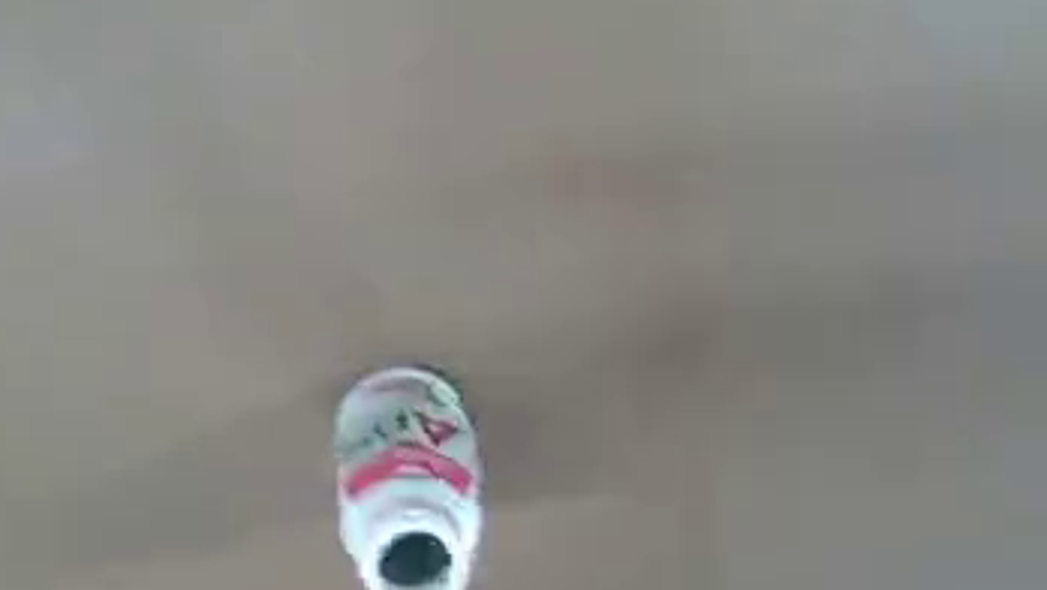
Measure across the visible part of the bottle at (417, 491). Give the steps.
Actual size: about 5.8 cm
Opposite edges: (339, 498), (483, 487)
Apparent size = sqrt((483 - 339)^2 + (498 - 487)^2) = 144 px
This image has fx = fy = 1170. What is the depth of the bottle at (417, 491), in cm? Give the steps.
Distance = focal length * actual size / apparent size = 1170 * 5.8 / 144 = 47.1 cm
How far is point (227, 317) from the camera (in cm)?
59.5
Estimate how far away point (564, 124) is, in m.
0.586
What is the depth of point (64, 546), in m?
0.613
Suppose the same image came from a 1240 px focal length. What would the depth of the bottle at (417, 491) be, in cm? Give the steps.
Distance = focal length * actual size / apparent size = 1240 * 5.8 / 144 = 49.9 cm
